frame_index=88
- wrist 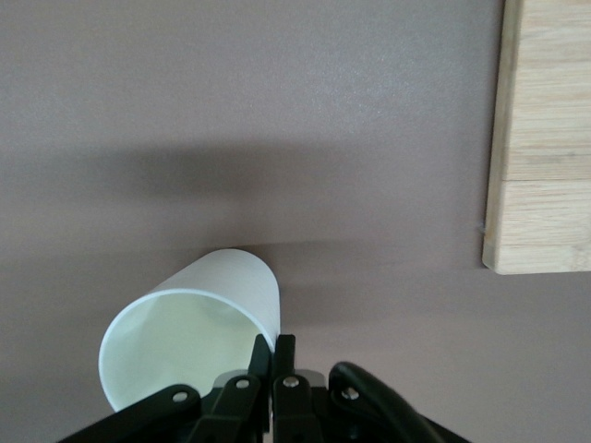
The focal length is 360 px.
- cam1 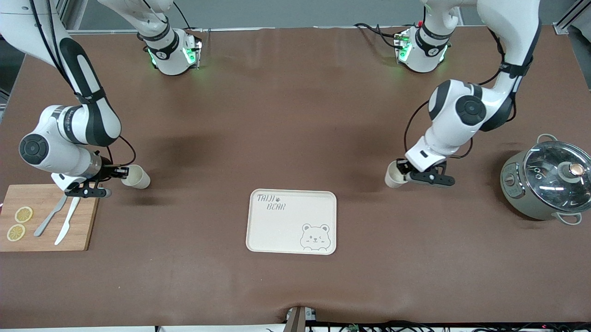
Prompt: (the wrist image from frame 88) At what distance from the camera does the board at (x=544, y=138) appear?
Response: About 18.5 cm.

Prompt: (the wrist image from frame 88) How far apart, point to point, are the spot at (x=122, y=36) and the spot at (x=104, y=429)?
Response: About 18.1 cm.

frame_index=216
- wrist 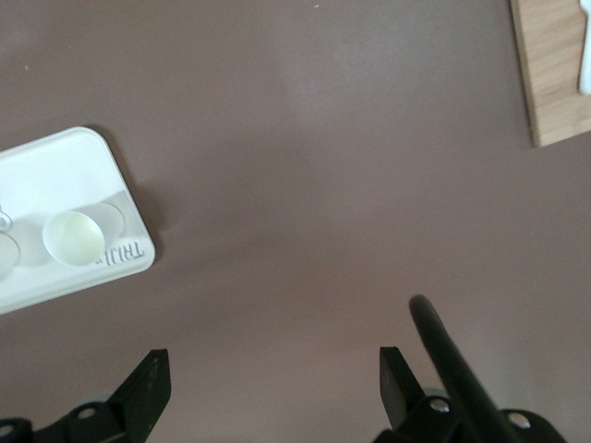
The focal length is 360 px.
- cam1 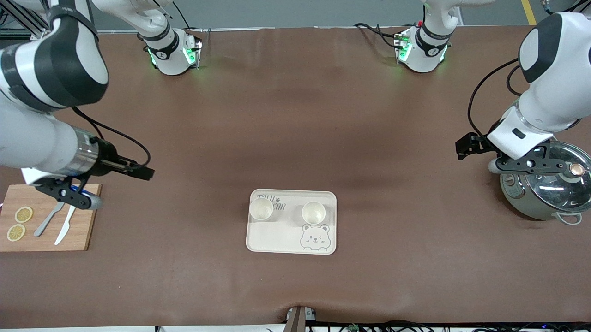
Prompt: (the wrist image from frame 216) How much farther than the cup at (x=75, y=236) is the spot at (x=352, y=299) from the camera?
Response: About 9.4 cm.

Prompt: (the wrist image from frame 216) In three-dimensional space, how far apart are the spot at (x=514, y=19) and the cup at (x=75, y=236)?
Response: About 63.5 cm.

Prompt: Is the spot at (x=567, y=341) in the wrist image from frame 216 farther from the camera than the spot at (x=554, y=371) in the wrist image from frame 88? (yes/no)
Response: Yes.

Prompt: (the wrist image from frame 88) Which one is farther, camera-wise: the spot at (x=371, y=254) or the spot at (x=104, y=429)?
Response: The spot at (x=371, y=254).

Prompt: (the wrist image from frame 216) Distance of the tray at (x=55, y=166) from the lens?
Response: About 49.7 cm.

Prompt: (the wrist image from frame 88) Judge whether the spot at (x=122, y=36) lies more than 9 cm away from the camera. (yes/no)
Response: Yes.

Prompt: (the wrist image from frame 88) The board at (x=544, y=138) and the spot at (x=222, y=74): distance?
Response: About 17.2 cm.

